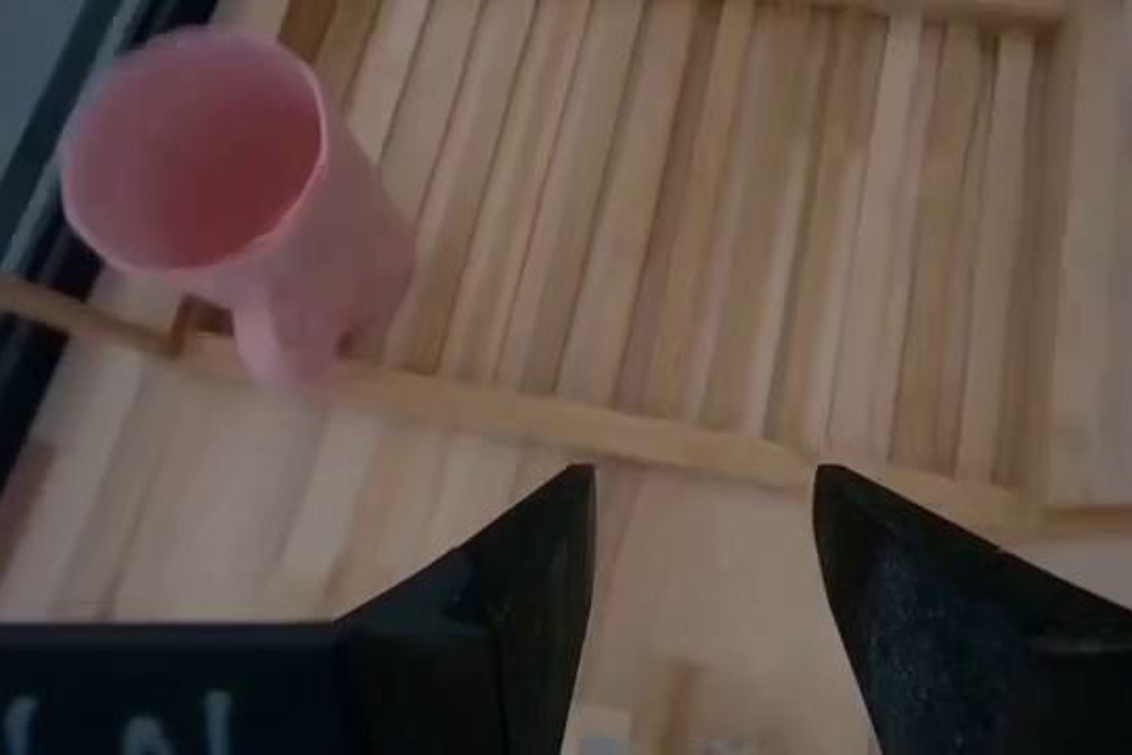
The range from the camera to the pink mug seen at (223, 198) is 26.0cm.
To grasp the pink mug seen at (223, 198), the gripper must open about 7.8cm.
